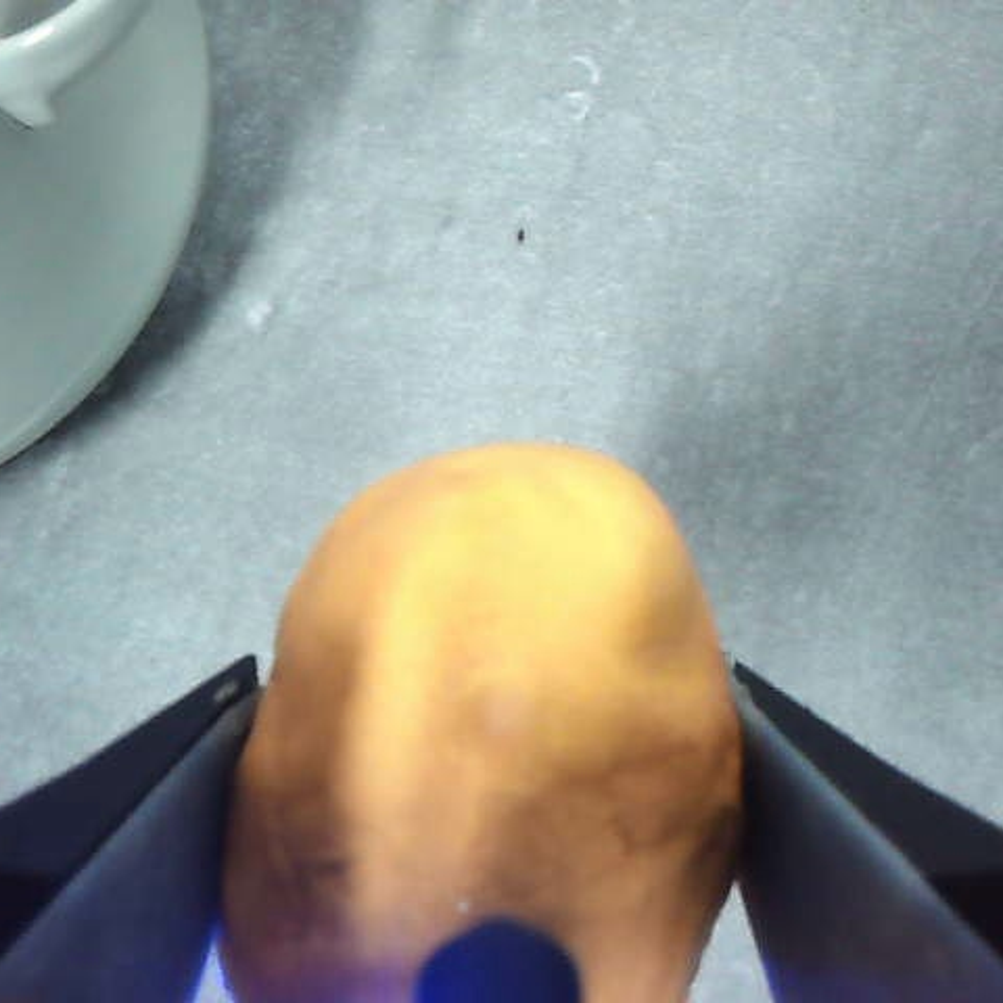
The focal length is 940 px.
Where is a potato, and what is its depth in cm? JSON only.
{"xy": [492, 711], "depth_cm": 8.9}
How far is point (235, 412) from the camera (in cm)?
29.7
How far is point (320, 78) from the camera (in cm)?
31.1
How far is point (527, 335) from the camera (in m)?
0.288
